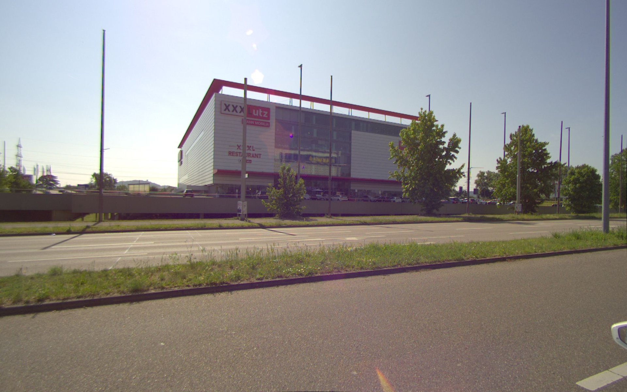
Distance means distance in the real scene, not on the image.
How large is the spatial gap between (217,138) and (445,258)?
7820 centimetres

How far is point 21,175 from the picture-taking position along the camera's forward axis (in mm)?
57191

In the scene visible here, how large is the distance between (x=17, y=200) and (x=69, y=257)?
80.2ft

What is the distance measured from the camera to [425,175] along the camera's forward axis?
32.9 meters

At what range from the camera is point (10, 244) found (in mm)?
10804

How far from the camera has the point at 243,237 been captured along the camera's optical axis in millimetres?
12517

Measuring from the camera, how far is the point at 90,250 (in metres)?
9.25

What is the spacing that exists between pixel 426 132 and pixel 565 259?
2674 centimetres

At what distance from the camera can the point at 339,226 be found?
18.4 metres

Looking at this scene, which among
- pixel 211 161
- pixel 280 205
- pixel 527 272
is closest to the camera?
pixel 527 272

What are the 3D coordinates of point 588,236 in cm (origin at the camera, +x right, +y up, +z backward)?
(880, -119, -1036)

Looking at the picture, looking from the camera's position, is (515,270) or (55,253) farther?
(55,253)

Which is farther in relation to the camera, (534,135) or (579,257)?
(534,135)

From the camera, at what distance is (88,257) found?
7.93 metres

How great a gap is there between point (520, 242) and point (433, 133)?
23.4 metres

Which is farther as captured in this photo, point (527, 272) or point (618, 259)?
point (618, 259)

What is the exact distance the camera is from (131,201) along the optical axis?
2480 cm

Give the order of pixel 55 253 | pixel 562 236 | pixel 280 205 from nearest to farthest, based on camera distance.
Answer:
pixel 55 253 < pixel 562 236 < pixel 280 205

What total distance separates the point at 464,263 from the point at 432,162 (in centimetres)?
2692

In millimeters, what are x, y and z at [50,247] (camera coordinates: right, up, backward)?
(-8185, -1468, -9931)

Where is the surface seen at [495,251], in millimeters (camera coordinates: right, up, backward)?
(4324, -1212, -7725)

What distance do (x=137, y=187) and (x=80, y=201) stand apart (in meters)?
50.1

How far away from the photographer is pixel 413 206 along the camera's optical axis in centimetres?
3829
